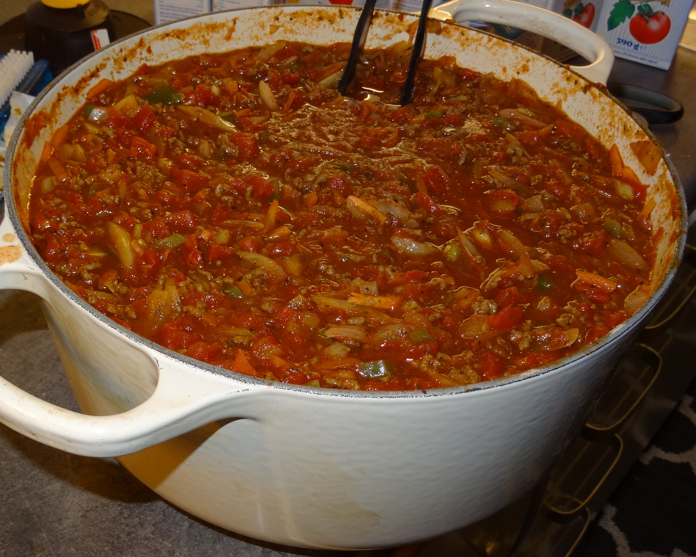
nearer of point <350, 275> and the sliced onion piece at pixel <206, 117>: Point <350, 275>.
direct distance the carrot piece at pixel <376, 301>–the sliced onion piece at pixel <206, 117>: 0.17 m.
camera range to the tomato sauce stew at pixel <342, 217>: 0.47 m.
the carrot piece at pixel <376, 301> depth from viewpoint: 0.42 m.
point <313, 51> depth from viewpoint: 0.59 m.
